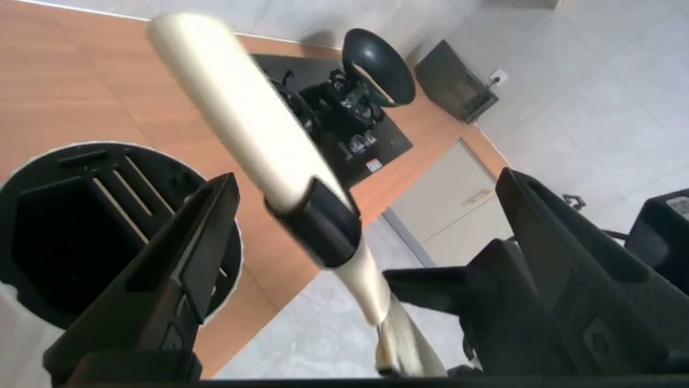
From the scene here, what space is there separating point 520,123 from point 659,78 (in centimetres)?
49.0

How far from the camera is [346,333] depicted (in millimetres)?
1533

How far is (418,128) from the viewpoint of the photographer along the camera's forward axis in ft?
4.027

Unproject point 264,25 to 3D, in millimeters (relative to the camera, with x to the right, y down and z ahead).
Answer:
(-188, -407, 824)

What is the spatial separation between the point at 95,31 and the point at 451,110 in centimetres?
136.5

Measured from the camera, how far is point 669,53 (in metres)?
1.272

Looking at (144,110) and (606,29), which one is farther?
(606,29)

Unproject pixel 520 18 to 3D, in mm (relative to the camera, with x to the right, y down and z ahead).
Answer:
(758, -764, 1483)

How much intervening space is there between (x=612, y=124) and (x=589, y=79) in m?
0.206

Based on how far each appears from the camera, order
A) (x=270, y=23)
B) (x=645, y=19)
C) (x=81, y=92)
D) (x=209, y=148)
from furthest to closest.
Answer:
(x=645, y=19) > (x=270, y=23) > (x=209, y=148) > (x=81, y=92)

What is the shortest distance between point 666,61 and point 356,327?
5.284 feet

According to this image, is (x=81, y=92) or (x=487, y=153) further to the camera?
(x=487, y=153)

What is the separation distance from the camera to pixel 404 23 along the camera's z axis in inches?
49.81

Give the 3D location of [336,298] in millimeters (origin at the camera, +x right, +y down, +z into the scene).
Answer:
(-34, 462, 1603)

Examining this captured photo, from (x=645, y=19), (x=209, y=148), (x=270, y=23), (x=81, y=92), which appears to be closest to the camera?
(x=81, y=92)

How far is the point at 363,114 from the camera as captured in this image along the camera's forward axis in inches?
33.43

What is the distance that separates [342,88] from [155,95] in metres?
0.430

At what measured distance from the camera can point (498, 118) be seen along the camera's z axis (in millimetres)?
1609

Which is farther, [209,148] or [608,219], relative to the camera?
[608,219]

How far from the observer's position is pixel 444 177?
1.699m

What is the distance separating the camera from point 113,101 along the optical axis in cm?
50.9

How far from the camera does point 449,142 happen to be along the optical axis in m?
1.374

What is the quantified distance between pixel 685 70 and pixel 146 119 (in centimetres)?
175.0
